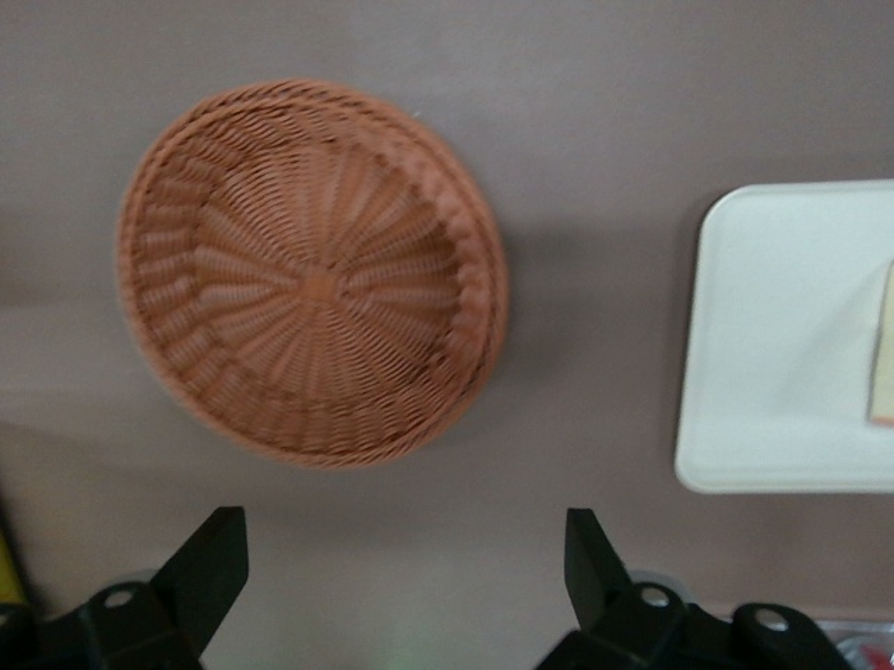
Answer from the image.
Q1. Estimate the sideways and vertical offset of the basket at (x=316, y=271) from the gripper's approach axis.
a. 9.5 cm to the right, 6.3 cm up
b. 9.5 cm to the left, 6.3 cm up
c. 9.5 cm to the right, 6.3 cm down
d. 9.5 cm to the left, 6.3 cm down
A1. b. 9.5 cm to the left, 6.3 cm up

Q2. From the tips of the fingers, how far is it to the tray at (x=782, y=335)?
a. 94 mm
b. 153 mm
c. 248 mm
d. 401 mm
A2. d. 401 mm

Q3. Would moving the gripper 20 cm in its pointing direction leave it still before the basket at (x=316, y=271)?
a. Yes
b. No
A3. a. Yes

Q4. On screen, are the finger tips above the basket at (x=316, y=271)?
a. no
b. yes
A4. a. no

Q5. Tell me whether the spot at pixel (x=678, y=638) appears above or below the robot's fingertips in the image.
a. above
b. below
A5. b. below

